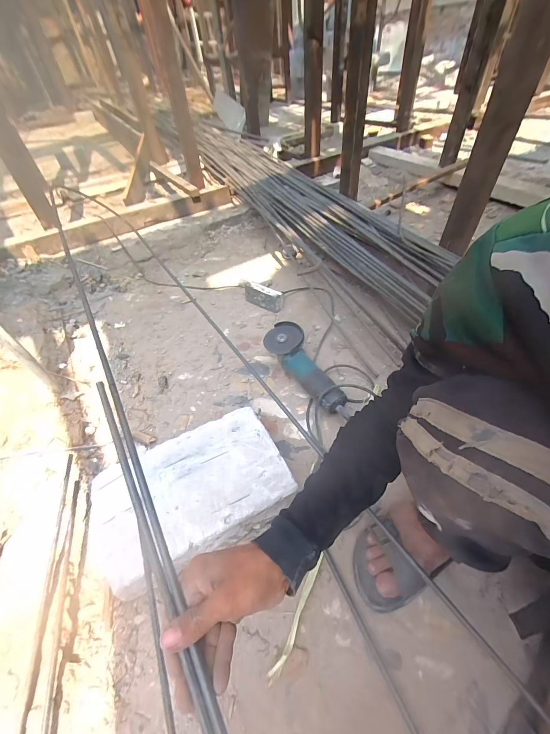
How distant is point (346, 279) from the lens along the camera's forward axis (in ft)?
3.407

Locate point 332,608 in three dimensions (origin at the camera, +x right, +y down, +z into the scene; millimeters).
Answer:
(90, 377, 468)

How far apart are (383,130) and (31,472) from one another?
2496 millimetres

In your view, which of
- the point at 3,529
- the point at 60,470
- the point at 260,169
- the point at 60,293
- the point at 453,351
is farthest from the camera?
the point at 260,169

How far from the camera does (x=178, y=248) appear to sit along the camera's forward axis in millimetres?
1295

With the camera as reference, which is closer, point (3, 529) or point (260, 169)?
point (3, 529)

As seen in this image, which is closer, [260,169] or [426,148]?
[260,169]

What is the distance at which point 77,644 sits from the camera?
17.51 inches

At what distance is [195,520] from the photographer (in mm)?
474

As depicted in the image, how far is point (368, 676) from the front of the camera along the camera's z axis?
0.416 m

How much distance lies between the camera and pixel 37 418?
2.370ft

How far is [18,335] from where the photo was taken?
0.937 metres

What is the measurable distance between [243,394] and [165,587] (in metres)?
0.501

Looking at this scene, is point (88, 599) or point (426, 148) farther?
point (426, 148)

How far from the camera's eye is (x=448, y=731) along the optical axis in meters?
0.376

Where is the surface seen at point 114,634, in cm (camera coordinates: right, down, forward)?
(-24.8, 41.2, 46.1)

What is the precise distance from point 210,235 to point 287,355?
85.7 centimetres

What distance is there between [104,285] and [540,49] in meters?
1.373

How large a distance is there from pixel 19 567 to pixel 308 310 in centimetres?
87.3

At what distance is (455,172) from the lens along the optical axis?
1.354 metres

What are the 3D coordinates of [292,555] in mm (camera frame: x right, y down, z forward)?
(18, 185, 294)

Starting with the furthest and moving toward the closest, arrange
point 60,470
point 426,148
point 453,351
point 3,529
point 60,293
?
point 426,148
point 60,293
point 60,470
point 3,529
point 453,351

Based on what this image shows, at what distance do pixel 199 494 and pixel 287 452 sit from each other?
21.2 centimetres
